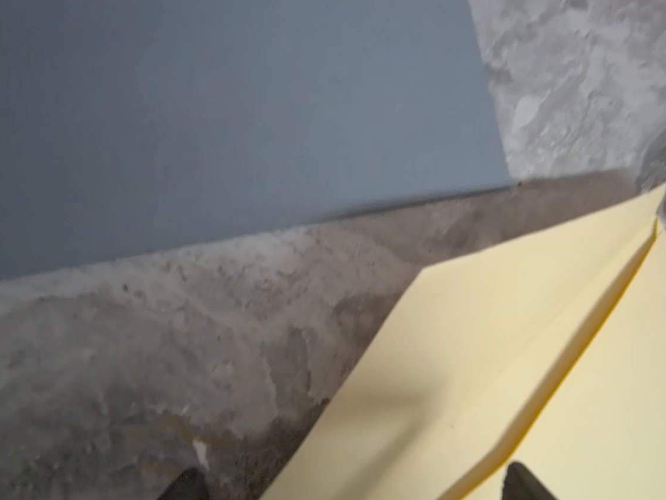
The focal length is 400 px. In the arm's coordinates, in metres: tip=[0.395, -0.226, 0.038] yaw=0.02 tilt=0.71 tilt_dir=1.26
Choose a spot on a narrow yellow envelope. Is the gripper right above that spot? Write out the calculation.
Narrow yellow envelope: pixel (553, 352)
Where the gripper would land: (338, 459)
Offset right in the picture ≈ 0.077 m
Offset up in the picture ≈ 0.027 m
Picture right, in the arm's axes = (cos(yaw), sin(yaw)) = (cos(0.02), sin(0.02)) = (1.000, 0.020)
Picture up, in the arm's axes = (-sin(yaw), cos(yaw)) = (-0.020, 1.000)
Move = offset right × picture right + offset up × picture up = 0.077 × (1.000, 0.020) + 0.027 × (-0.020, 1.000) = (0.076, 0.029) m
Target = tip + move = (0.395, -0.226) + (0.076, 0.029) = (0.471, -0.197) m
Distance to move = √(0.076² + 0.029²) = 0.081 m
Lined up (within 0.02 m)? 0.081 ≥ 0.02, so no
